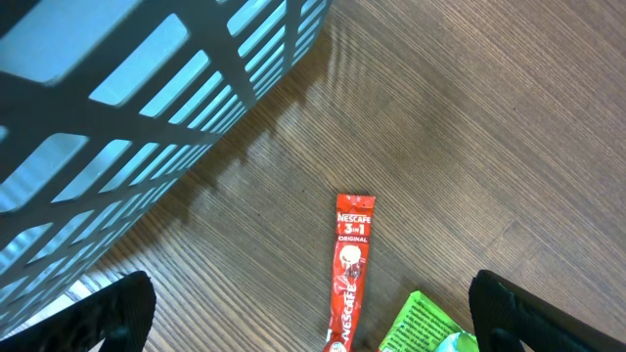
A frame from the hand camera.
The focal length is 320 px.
Query: Would the gripper have to move left or right to meet the packet at 355,205?
Result: Right.
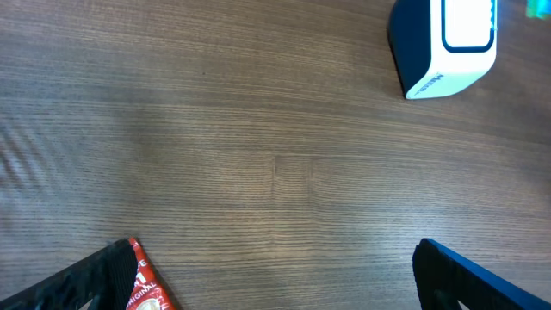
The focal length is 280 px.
Query: Would the gripper have to move left or right to meet the packet?
Result: Left.
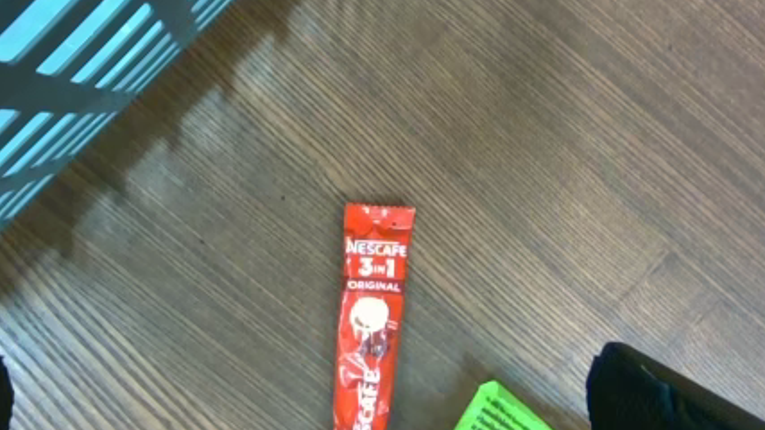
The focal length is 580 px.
Query: Would the gripper have to move left or right to meet the packet at 378,224?
Result: Right.
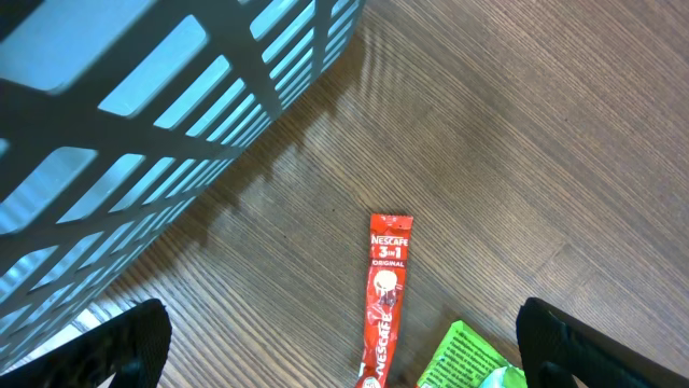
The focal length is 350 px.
Query: Would the gripper have to move left or right to meet the red sachet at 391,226?
Result: Right.
